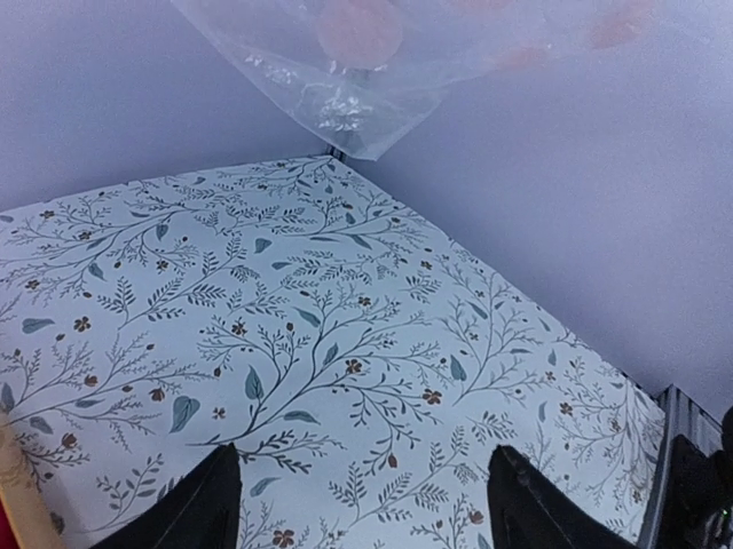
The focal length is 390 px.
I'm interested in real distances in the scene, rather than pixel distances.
Question: Any idea how far point column 136, row 475 is from point column 42, row 100?
Answer: 41.2 centimeters

Question: how far is it point column 473, row 308 to point column 277, row 343
Answer: 24.4 centimeters

Question: What's the 3D distance point column 347, row 342 to point column 624, row 439?
Answer: 33.4 centimeters

Question: Which is farther out, point column 136, row 475 or point column 347, row 342?
Answer: Point column 347, row 342

Question: Estimate depth: point column 624, row 439.
Answer: 34.4 centimeters

